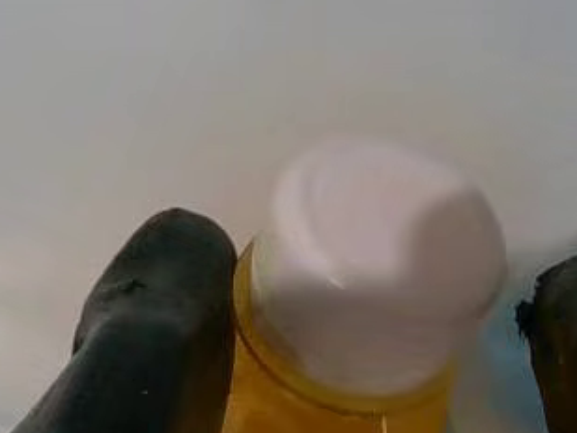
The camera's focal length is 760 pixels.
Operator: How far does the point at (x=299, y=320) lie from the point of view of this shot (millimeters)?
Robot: Approximately 89 millimeters
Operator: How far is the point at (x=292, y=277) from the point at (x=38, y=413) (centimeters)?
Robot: Approximately 3.3 centimeters
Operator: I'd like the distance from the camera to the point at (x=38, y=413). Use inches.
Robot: Approximately 2.6 inches
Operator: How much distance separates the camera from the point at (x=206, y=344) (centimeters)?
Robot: Approximately 7.8 centimeters
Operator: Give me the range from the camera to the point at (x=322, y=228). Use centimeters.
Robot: Approximately 8.9 centimeters
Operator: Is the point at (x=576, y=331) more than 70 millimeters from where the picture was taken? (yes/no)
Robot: Yes
